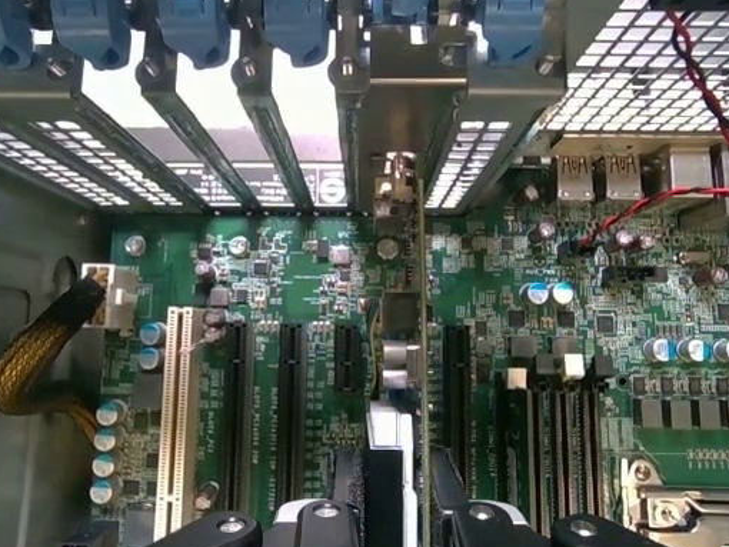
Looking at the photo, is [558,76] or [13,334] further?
[13,334]

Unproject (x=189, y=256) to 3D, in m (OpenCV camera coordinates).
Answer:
(-0.070, -0.007, 0.221)

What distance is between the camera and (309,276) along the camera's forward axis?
221mm

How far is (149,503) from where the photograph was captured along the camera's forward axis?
208 mm

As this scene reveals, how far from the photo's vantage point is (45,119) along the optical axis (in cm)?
12.5

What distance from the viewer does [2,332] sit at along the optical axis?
16.9 cm

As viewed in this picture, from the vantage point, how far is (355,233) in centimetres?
22.3

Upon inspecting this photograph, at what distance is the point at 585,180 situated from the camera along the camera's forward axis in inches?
8.26

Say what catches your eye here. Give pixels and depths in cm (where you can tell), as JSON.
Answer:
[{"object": "green motherboard", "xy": [278, 263], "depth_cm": 22.1}, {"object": "gpu", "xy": [405, 334]}]

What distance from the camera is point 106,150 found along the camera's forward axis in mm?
150

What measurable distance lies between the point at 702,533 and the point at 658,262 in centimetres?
9.8

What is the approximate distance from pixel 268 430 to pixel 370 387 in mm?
42

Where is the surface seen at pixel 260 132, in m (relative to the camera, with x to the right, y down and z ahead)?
(-0.026, -0.035, 0.138)

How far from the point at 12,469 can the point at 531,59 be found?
0.19 meters

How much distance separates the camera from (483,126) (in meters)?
0.13

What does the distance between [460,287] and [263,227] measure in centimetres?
8.1

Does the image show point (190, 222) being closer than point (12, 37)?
No
